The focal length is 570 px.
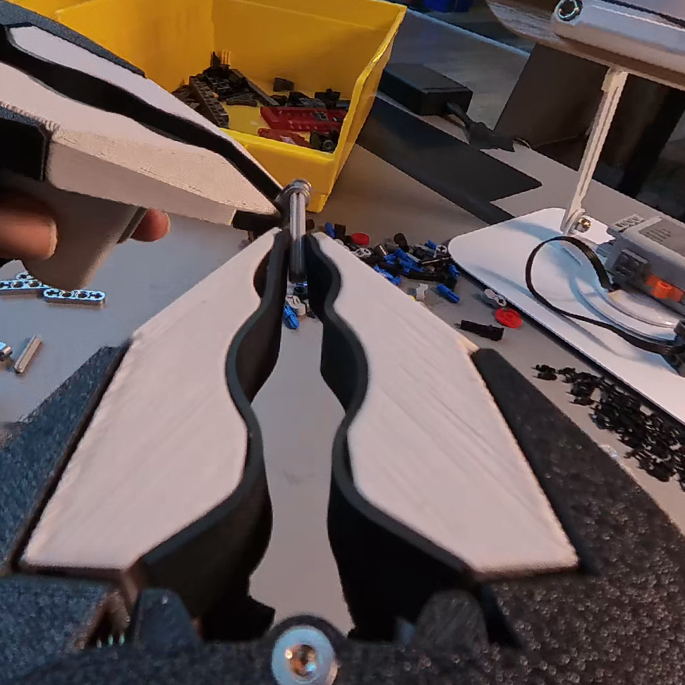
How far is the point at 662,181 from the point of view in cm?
248.0

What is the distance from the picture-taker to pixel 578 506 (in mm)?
75

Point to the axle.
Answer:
(297, 219)

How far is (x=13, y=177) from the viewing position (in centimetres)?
14.9

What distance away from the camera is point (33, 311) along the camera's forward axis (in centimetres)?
28.7

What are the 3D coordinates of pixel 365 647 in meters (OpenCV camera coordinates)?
(0.002, 0.028, 0.056)

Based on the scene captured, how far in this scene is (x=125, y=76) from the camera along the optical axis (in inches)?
6.70

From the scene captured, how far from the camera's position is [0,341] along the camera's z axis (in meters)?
0.268

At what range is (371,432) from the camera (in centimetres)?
8.2

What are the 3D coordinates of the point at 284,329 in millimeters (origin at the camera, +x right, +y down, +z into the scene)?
(-33, -9, 314)

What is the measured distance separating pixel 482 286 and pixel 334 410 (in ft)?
0.519

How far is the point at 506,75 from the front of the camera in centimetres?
346.8
